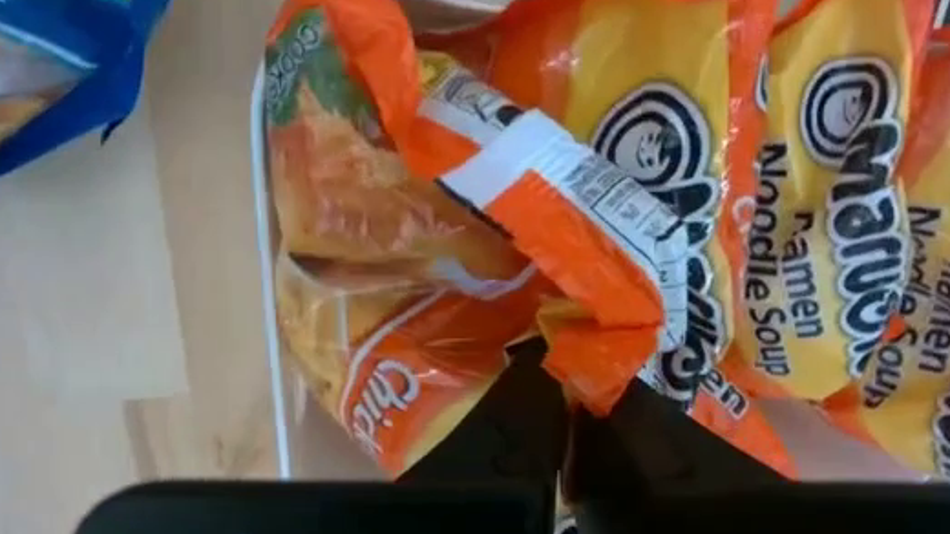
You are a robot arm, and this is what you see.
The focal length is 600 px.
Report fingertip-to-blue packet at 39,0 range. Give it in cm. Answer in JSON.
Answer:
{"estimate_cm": 12.1}
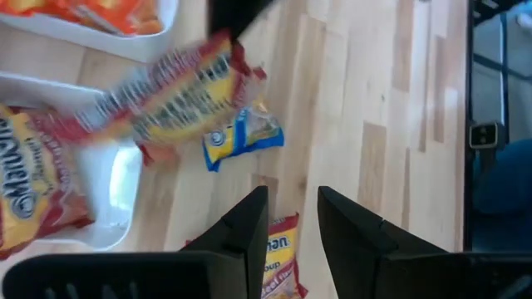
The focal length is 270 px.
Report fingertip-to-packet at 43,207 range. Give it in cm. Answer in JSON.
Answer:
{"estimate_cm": 21.6}
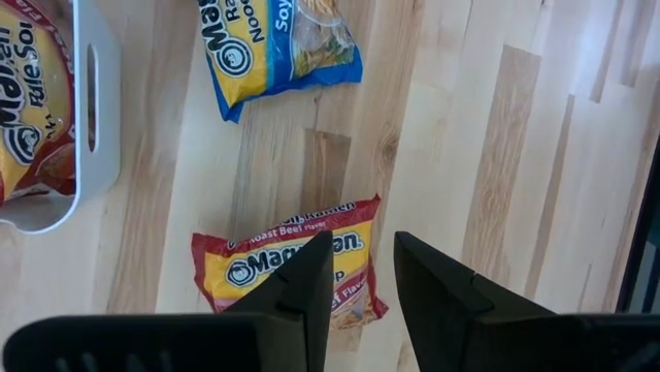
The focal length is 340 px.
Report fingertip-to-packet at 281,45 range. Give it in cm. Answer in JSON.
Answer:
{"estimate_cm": 16.3}
